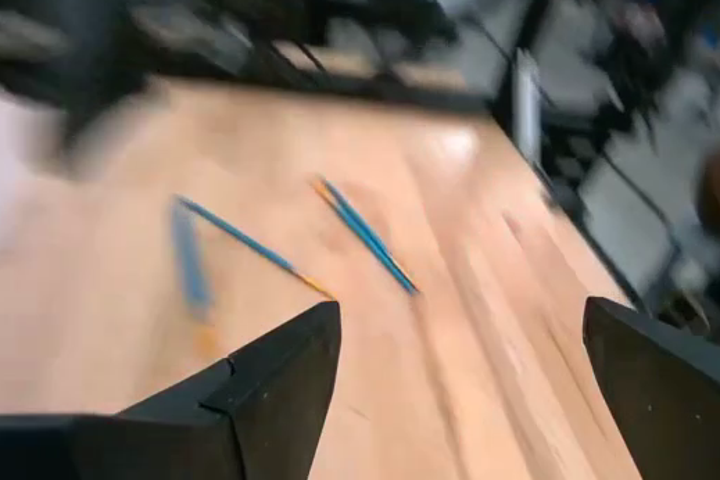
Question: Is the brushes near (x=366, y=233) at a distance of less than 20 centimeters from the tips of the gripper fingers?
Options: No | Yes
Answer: No

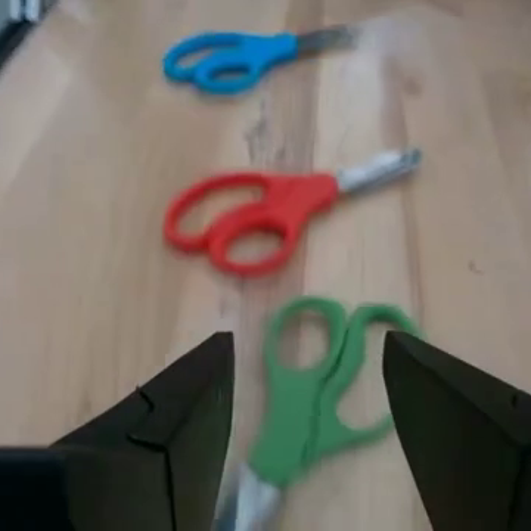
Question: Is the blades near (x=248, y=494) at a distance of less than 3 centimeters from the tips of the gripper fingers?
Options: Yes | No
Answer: No

